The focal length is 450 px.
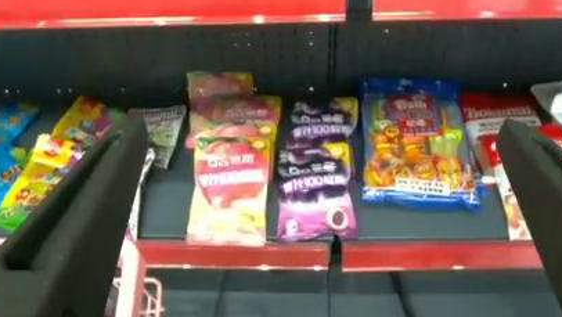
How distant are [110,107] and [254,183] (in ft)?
1.08

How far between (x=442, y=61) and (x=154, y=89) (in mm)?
491

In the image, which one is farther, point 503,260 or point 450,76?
point 450,76

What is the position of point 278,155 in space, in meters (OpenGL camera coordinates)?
(-0.001, 0.003, -0.700)

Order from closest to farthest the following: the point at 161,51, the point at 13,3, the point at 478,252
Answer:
the point at 13,3, the point at 478,252, the point at 161,51

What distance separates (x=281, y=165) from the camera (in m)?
0.69

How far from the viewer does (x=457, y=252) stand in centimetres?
61.0

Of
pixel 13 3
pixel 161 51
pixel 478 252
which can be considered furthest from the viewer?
pixel 161 51

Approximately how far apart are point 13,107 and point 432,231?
2.394 feet

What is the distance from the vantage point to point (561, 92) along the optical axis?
712mm

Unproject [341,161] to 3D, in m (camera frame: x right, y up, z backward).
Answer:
(0.092, -0.005, -0.675)

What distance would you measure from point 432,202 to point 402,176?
54 mm

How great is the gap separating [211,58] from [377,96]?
0.28 metres

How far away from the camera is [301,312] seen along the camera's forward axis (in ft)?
3.14

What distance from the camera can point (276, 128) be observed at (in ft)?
2.35

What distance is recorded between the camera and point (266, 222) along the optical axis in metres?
0.64

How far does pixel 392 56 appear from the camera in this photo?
2.371ft

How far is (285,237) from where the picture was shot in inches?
24.23

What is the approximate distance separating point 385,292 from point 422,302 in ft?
0.26

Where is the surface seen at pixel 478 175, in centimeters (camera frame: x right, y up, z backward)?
(28.8, -2.5, -64.8)

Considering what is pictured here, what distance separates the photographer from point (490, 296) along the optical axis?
3.143 feet

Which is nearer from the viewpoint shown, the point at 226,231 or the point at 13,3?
the point at 13,3

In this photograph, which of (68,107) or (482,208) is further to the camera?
(68,107)
